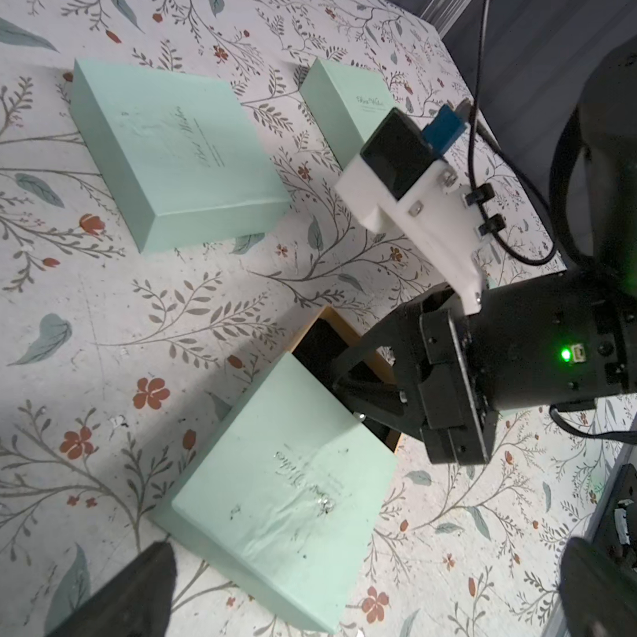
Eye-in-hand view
- How far are the fingers' ends from the mint-green cardboard jewelry box located at (x=275, y=504), in metres?
- 0.095 m
